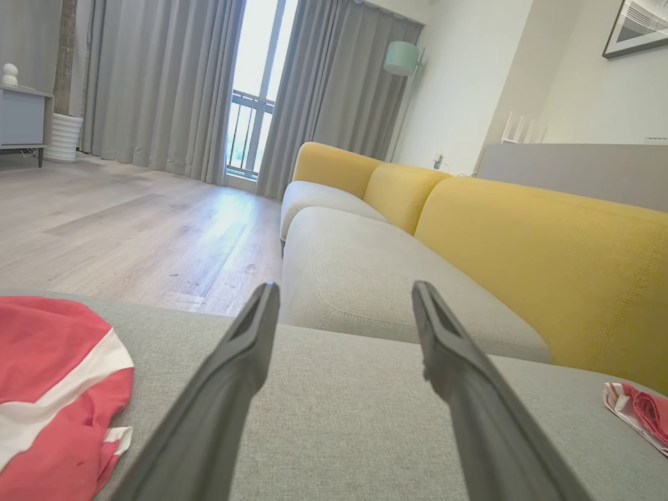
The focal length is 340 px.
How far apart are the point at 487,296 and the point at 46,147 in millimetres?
2911

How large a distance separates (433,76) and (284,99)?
1.439 m

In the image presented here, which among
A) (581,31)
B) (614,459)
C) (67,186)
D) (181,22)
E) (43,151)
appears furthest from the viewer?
(181,22)

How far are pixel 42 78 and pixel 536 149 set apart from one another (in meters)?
3.440

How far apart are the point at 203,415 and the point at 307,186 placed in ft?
7.657

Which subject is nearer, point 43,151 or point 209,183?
point 43,151

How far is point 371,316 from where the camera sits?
626 mm

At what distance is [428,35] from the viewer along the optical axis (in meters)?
3.200

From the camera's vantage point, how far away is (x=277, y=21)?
339.0 centimetres

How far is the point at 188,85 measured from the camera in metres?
3.302

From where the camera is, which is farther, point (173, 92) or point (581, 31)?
point (173, 92)

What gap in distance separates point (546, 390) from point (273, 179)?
344.7 cm

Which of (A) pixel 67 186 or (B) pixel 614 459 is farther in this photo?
(A) pixel 67 186

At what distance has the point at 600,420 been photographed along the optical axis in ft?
1.245

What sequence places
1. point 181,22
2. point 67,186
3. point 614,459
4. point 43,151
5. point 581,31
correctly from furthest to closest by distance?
point 181,22, point 43,151, point 67,186, point 581,31, point 614,459

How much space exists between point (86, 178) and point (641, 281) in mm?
2991

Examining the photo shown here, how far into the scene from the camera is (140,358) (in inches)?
11.87

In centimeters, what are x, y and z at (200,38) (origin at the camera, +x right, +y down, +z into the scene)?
(-123.1, -196.5, 321.9)

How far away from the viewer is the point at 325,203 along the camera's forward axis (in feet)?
5.752

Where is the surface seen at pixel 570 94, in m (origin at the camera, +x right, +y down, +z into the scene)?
(1.194, -0.789, 1.677)

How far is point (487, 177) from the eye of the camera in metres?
1.791

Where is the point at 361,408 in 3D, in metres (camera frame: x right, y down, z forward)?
(0.025, 0.144, 0.300)

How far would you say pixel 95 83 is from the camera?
10.341ft
